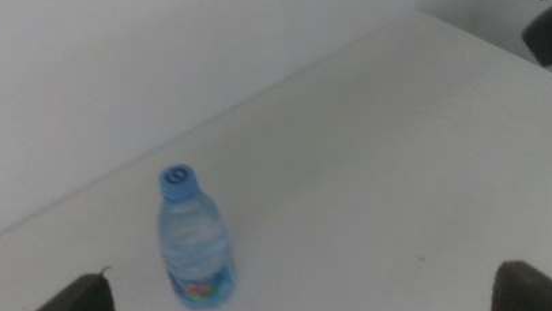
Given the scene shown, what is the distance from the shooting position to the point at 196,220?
0.535 meters

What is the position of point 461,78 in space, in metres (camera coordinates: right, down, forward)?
(0.248, -0.103, 0.821)

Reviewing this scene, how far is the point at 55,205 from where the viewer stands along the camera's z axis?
2.413 ft

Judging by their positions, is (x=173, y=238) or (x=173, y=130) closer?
(x=173, y=238)

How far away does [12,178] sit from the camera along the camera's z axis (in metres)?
0.687

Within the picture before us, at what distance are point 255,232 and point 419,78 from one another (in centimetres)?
32.7

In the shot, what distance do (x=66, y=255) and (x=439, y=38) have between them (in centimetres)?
58.1

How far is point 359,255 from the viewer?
25.08 inches

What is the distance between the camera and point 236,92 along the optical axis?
0.830 metres

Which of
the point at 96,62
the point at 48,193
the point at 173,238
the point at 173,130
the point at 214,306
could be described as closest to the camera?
the point at 173,238

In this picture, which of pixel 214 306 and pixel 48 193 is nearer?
pixel 214 306

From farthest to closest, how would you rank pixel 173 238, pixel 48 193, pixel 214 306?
1. pixel 48 193
2. pixel 214 306
3. pixel 173 238

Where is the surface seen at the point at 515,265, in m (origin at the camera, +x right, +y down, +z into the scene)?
(0.045, 0.020, 0.114)

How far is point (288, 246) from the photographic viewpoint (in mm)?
656

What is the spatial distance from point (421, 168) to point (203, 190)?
256mm

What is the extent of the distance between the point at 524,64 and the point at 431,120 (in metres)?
0.172

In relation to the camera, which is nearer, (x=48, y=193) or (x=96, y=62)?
(x=96, y=62)

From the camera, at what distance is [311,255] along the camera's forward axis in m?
0.644

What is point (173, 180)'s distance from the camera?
50.3cm

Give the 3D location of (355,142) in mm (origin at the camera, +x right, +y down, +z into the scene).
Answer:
(97, -16, 755)

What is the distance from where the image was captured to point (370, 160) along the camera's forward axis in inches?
28.83

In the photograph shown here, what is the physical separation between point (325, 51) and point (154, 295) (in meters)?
0.444

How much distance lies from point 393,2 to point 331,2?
134 mm
